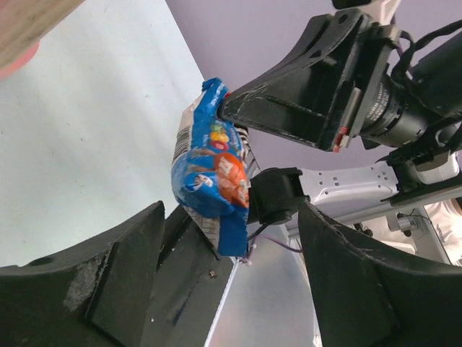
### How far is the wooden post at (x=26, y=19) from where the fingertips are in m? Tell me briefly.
The wooden post at (x=26, y=19) lies roughly 0.185 m from the fingertips.

